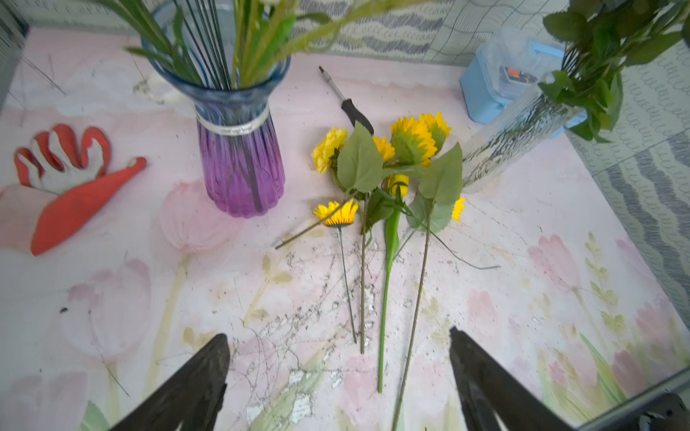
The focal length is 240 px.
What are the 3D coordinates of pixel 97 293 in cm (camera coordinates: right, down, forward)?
(-28.0, 9.1, 28.0)

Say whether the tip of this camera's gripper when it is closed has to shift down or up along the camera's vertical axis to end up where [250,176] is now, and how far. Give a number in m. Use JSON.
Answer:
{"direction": "up", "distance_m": 0.085}

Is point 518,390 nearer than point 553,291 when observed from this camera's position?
Yes

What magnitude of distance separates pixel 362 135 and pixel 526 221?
386mm

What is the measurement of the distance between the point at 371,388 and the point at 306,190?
0.900ft

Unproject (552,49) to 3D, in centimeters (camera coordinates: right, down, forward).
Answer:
(46.1, -32.4, 52.2)

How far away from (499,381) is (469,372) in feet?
0.048

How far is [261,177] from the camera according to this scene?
0.287 m

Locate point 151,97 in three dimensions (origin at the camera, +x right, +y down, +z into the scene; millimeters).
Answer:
(-304, -169, 390)

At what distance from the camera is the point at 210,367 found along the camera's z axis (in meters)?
0.082

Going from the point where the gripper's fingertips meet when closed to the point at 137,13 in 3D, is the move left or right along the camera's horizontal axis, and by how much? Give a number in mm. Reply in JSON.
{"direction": "left", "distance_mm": 111}

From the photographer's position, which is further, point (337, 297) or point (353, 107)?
point (353, 107)

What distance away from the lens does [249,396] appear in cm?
27.7

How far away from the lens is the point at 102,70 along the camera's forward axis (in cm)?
38.7

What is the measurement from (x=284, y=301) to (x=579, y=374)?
477mm

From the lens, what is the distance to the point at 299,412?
28.2 centimetres

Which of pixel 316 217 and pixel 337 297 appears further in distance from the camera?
pixel 316 217

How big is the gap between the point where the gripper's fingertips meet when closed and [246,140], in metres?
0.197

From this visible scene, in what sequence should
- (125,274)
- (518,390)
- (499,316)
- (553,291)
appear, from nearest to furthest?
(518,390)
(125,274)
(499,316)
(553,291)

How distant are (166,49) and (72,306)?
0.979ft

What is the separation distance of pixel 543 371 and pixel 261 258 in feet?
1.495

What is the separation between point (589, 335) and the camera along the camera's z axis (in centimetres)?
41.5

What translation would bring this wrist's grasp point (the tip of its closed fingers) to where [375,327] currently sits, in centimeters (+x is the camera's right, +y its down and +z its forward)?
(4.9, 10.4, 24.3)

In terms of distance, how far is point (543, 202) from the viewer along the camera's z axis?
51.7 cm

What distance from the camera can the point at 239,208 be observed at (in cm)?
31.2

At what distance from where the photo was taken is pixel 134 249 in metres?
0.305

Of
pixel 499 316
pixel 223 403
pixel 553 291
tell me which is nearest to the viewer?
pixel 223 403
